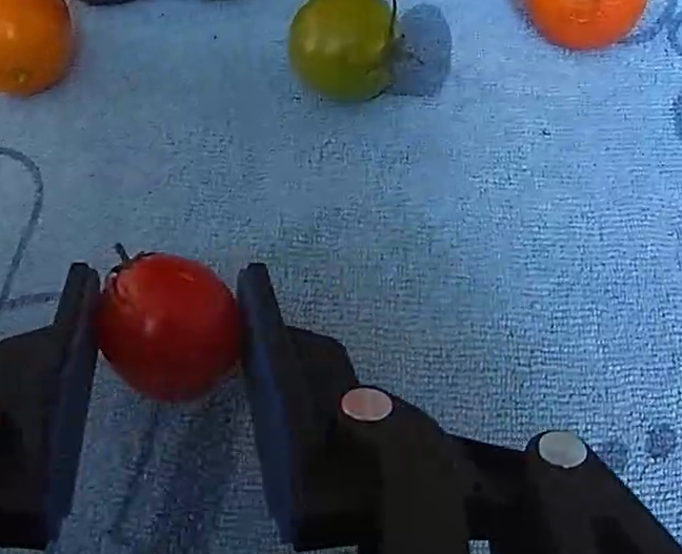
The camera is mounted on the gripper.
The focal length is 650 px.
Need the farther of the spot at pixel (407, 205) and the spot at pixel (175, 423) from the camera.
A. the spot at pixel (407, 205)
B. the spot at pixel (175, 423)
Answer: A
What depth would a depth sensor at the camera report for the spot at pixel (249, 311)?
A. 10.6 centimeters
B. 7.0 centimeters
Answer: A
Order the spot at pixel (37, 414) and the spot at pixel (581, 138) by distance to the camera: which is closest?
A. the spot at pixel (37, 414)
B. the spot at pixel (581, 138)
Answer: A
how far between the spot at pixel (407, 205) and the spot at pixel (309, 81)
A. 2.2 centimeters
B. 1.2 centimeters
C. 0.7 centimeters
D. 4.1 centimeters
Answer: D
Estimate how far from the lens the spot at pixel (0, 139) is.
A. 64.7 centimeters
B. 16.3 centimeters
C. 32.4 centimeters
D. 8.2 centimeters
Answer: B
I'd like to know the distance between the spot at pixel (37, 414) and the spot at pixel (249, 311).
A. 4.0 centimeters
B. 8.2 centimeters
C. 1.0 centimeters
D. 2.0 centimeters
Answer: A
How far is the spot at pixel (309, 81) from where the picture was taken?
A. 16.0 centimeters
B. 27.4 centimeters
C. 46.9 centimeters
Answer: A
